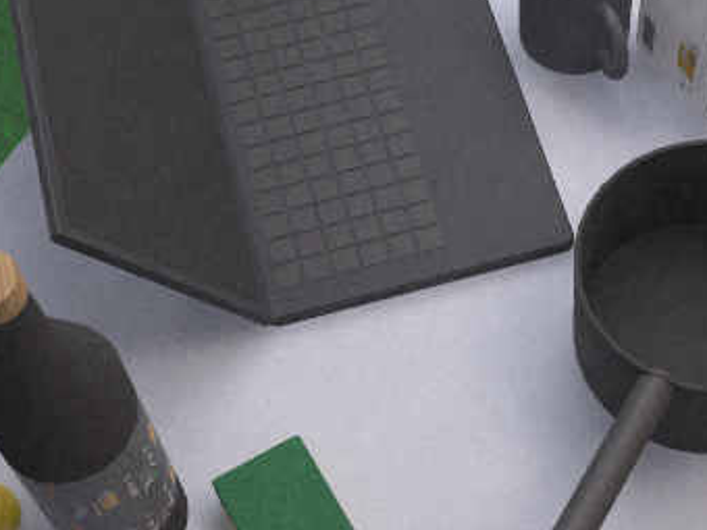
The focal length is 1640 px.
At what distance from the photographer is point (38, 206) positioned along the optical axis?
1.12 metres

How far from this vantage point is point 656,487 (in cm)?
98.1

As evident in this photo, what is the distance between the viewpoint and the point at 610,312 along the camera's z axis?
1.04m

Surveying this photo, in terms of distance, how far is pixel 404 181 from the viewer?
42.89 inches

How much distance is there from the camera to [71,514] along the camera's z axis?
2.933 feet

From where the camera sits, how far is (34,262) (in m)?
1.10

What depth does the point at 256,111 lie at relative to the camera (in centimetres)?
112.7

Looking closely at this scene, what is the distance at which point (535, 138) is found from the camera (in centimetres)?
109.7

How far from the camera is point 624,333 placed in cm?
102.9
